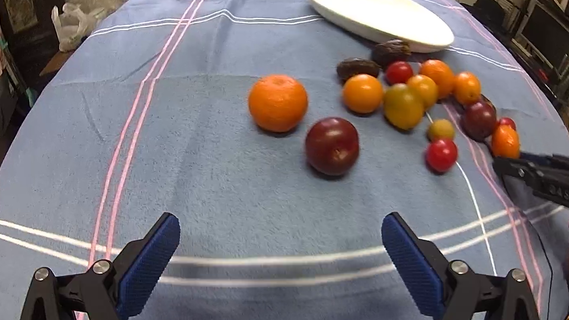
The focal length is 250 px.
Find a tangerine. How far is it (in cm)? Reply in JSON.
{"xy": [362, 90], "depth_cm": 19.4}
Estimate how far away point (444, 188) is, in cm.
16.6
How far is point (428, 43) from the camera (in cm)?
24.9
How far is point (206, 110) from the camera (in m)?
0.201
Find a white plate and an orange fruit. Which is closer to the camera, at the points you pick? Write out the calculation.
White plate: at (373, 12), depth ≈ 36.0 cm
Orange fruit: at (277, 99), depth ≈ 16.9 cm
Compare the depths: 16.9 < 36.0
Answer: orange fruit
